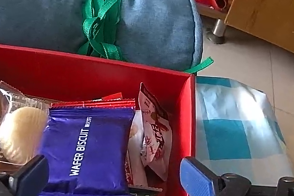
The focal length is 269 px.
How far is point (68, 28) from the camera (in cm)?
33.0
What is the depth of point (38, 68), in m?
0.29
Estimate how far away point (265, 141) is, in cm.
29.3
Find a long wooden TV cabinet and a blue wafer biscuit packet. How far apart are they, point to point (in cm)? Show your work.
Long wooden TV cabinet: pixel (291, 6), depth ≈ 58.5 cm
Blue wafer biscuit packet: pixel (89, 150), depth ≈ 19.9 cm
Offset across the image ≈ 58.1 cm
Depth offset = 58.5 − 19.9 = 38.6 cm
Total distance = √(offset across the image² + depth offset²) = √(58.1² + 38.6²) = 69.8 cm
